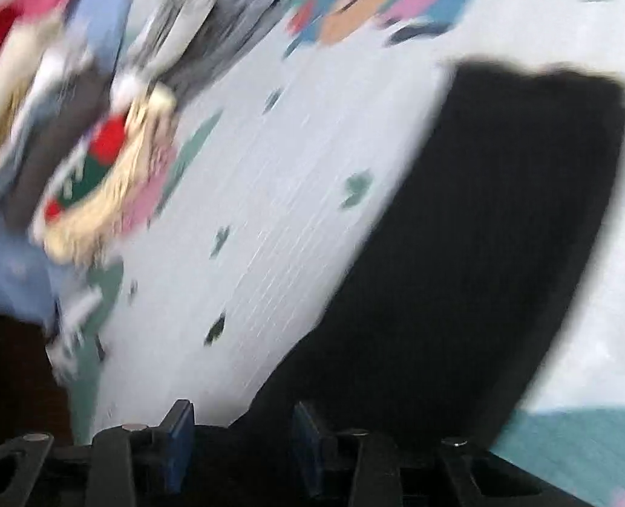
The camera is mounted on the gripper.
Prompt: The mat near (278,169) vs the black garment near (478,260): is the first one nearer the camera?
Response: No

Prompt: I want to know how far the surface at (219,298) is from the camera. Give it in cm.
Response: About 32.5 cm

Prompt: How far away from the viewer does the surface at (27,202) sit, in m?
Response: About 0.545 m

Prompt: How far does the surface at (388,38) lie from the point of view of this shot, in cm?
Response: About 32.2 cm

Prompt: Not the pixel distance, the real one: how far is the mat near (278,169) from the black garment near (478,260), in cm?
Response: About 20.4 cm

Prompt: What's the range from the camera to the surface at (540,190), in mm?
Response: About 175 mm

